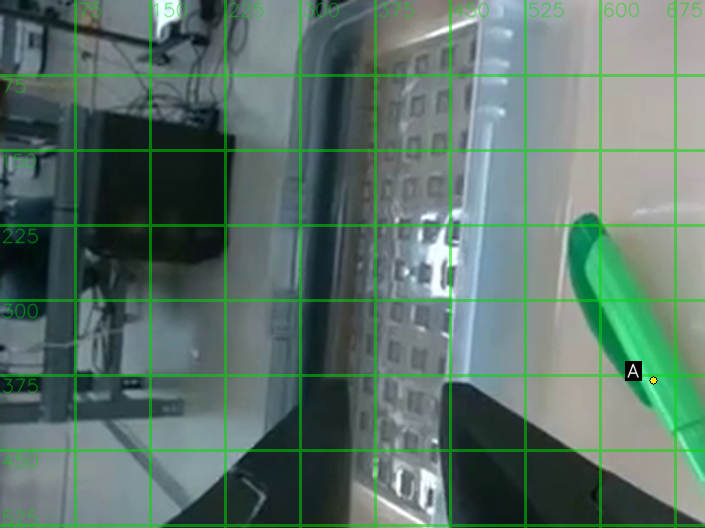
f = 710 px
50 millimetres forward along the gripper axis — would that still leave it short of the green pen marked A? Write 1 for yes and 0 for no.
1
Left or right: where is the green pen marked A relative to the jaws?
To grasp the green pen marked A, the jaws have to slide right.
